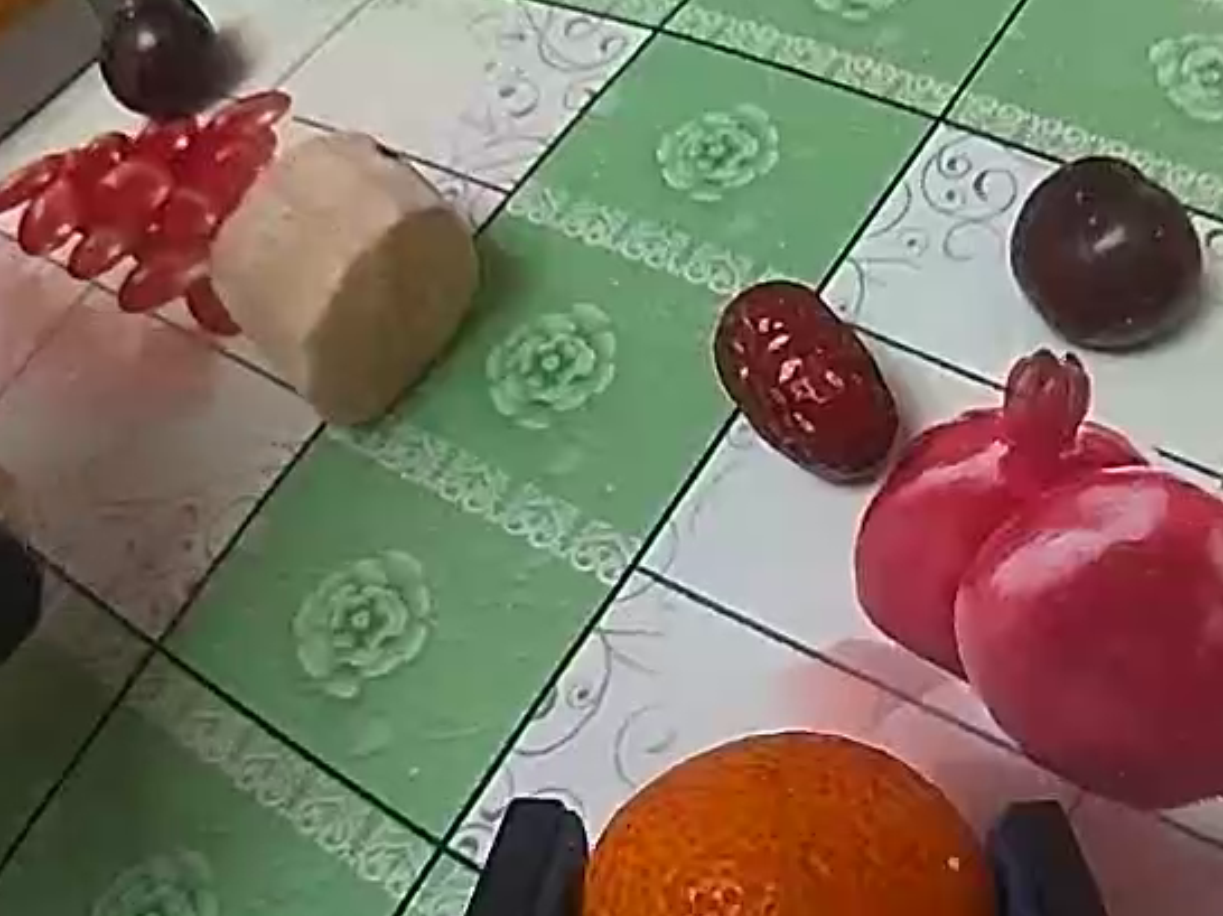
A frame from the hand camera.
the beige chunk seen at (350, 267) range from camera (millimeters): 182
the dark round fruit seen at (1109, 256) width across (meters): 0.028
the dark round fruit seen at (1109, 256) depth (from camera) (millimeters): 185
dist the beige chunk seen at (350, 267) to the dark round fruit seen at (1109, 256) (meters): 0.104
